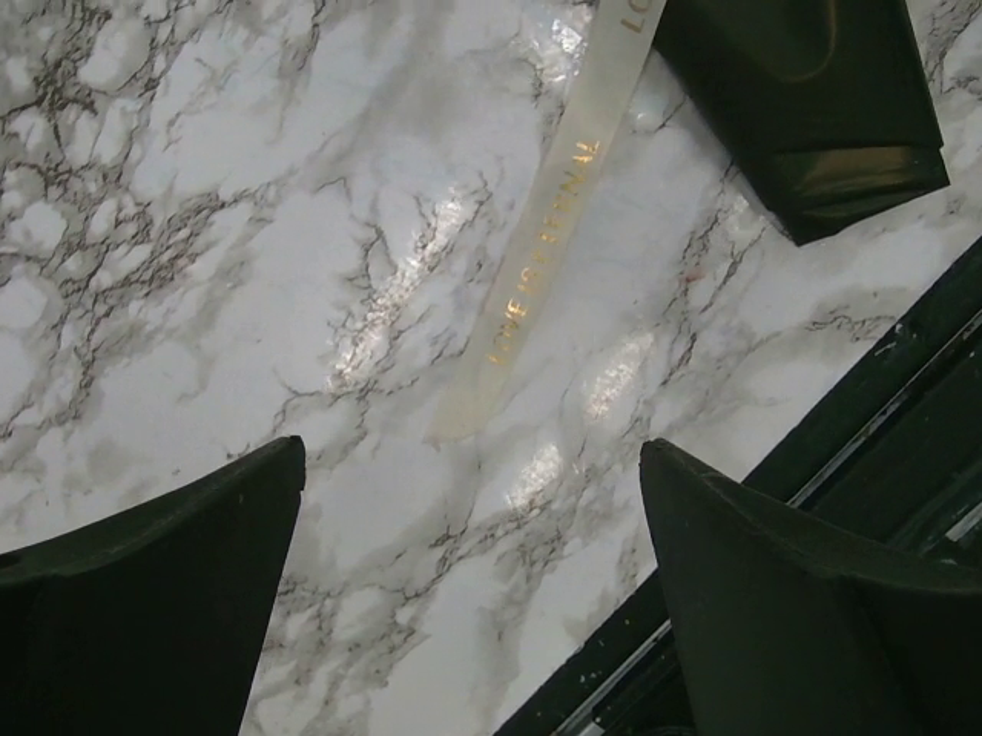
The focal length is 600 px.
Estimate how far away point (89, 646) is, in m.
0.072
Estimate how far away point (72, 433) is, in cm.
32.3
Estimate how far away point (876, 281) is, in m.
0.282
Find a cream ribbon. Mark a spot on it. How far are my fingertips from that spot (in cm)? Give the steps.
Where the fingertips would meet: pixel (469, 451), depth: about 14.9 cm
Cream ribbon: pixel (622, 29), depth: about 24.6 cm
Forward = object depth - fingertip depth = 24.6 - 14.9 = 9.7 cm
Right of the fingertips: about 5.9 cm
Down from the fingertips: about -16.1 cm
Distance = sqrt(forward^2 + right^2 + down^2) = sqrt(9.7^2 + 5.9^2 + (-16.1)^2) = 19.7 cm
